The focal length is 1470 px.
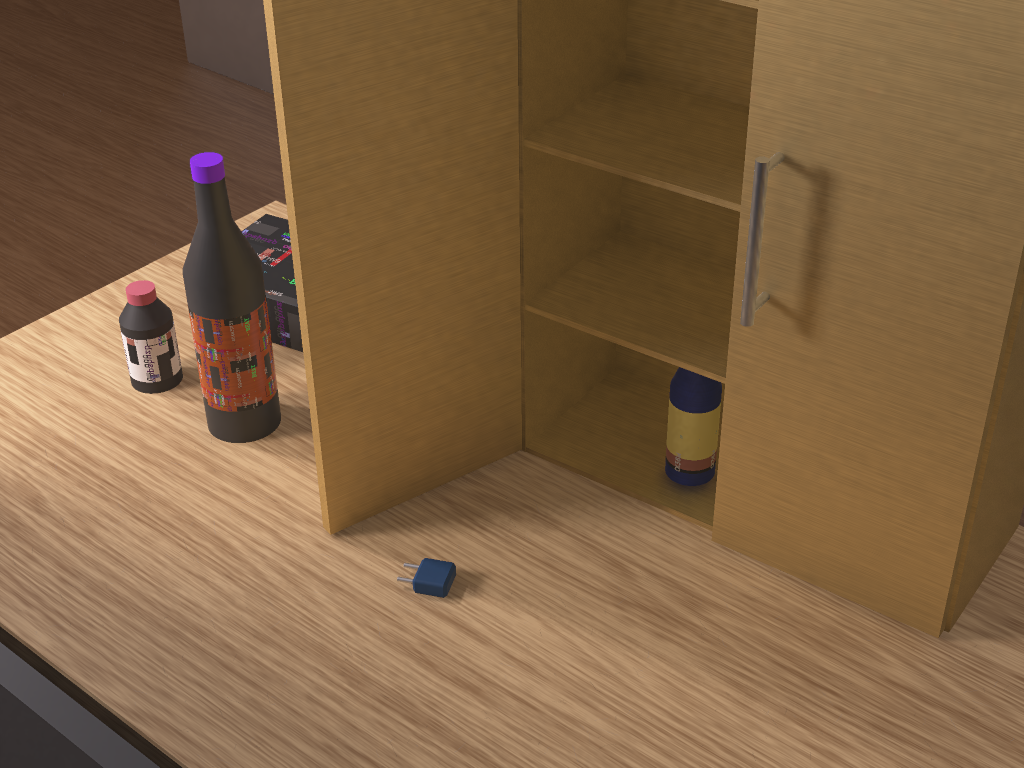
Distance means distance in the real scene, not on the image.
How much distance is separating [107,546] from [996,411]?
79.9 centimetres

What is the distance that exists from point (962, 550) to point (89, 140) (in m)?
2.814

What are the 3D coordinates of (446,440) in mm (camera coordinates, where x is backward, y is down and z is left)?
(-1411, 54, 63)

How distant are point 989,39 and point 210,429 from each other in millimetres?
868

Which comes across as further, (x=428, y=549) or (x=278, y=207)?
(x=278, y=207)

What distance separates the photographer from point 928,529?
1.209 m

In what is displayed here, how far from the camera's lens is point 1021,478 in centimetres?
131.1

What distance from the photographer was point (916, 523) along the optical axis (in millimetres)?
1214

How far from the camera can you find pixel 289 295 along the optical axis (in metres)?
1.618

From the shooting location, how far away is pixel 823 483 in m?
1.252

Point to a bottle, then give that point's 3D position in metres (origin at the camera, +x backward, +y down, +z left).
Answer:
(692,428), at (-1.386, 0.042, -0.170)

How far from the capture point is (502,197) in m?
1.306

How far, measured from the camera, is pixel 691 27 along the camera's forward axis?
1.327 metres

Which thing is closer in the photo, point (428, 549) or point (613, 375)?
point (428, 549)

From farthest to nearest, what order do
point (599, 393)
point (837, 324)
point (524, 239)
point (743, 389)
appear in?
point (599, 393)
point (524, 239)
point (743, 389)
point (837, 324)

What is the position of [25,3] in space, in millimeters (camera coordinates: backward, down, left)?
(-4303, -1113, 1423)

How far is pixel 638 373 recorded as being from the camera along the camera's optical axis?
61.99 inches

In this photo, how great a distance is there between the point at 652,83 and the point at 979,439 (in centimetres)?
46.4
